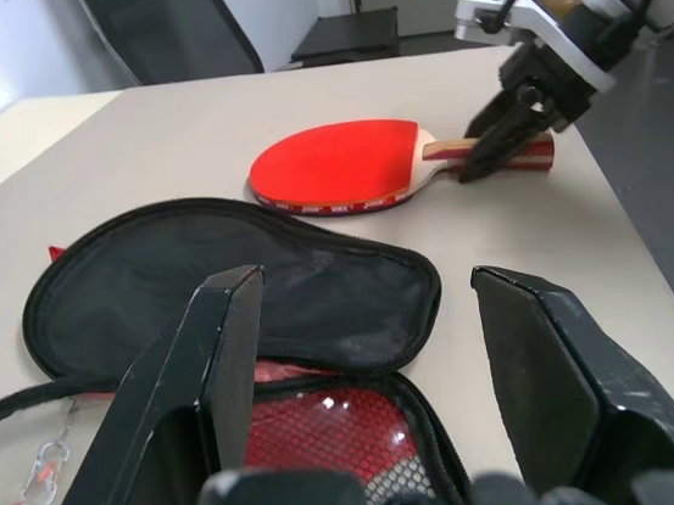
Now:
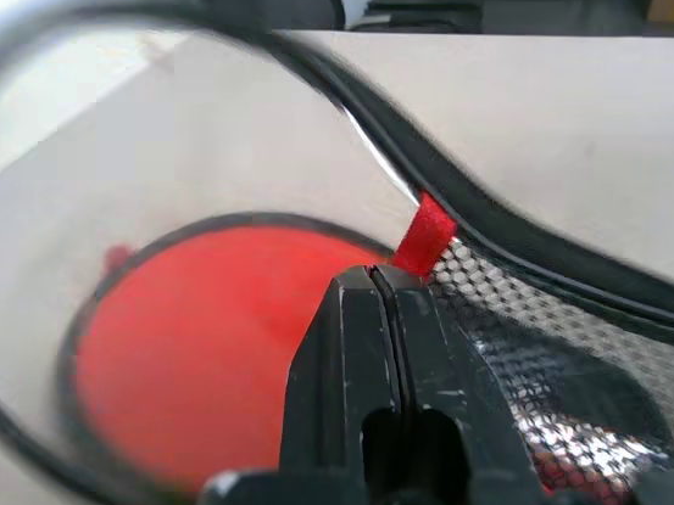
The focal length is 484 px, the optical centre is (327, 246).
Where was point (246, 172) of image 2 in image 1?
[163, 186]
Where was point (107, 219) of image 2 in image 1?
[52, 235]
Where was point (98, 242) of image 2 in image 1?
[45, 251]
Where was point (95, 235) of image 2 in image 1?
[43, 247]
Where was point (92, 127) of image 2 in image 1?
[34, 175]
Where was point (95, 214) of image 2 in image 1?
[42, 233]
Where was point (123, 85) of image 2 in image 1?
[60, 141]
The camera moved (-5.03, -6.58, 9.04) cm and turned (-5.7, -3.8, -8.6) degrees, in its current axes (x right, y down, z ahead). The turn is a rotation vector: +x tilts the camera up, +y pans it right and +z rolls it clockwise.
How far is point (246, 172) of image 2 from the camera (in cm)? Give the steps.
In image 1: (163, 186)
Lens distortion: small
Corrected for the turn = (163, 186) rotated by (5.7, 3.8, 8.6) degrees = (209, 116)
Disparity in y = 116 - 172 = -56 px
Pixels from centre = 116 - 246 = -130 px
Depth = (focal length * move down - pixels from centre * move ahead) / disparity = (484 * (-6.58) - (-130) * 9.04) / (-56) = (-3184.72 - (-1175.2)) / (-56) = -2009.52 / (-56) = 35.9 cm
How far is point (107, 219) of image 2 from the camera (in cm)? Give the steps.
In image 1: (52, 235)
Lens distortion: small
Corrected for the turn = (52, 235) rotated by (5.7, 3.8, 8.6) degrees = (98, 150)
Disparity in y = 150 - 219 = -69 px
Pixels from centre = 150 - 246 = -96 px
Depth = (focal length * move down - pixels from centre * move ahead) / disparity = (484 * (-6.58) - (-96) * 9.04) / (-69) = (-3184.72 - (-867.84)) / (-69) = -2316.88 / (-69) = 33.6 cm
